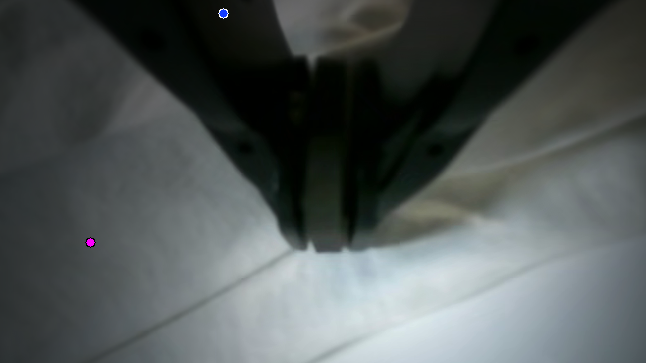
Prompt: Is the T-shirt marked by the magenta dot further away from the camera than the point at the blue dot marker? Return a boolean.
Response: true

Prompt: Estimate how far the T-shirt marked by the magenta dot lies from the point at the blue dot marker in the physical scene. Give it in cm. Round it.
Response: 9 centimetres

